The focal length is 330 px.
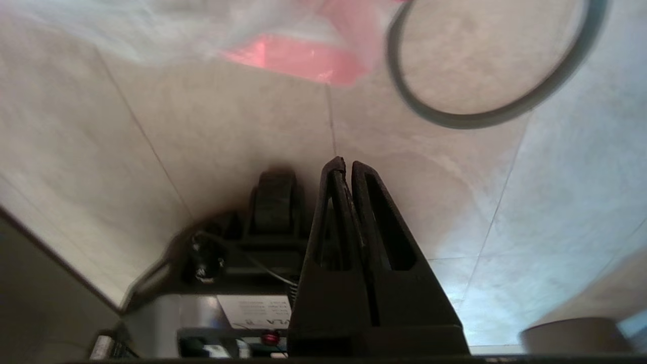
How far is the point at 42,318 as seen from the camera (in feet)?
2.439

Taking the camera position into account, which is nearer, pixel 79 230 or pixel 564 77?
pixel 564 77

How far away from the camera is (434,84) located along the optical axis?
18.31 inches

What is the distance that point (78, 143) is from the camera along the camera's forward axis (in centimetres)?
55.6

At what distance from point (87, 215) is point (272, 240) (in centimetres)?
47.3

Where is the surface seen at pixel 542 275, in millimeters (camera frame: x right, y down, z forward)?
(528, 226, 775)

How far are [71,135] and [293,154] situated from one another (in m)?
0.372

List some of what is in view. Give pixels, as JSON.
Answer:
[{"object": "dark-grey hoop", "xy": [455, 121]}]

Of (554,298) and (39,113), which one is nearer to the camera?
(39,113)

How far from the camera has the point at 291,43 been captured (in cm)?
42.3

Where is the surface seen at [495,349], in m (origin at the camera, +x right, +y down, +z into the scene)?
(0.574, 0.555, 1.072)

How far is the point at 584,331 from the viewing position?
880mm

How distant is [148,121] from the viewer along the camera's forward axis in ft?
1.703

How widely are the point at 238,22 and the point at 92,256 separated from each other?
26.74 inches

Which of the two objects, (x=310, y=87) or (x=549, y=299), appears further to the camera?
(x=549, y=299)

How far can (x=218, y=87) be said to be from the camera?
1.557ft

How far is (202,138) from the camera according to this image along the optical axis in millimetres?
539

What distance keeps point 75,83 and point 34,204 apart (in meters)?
0.334
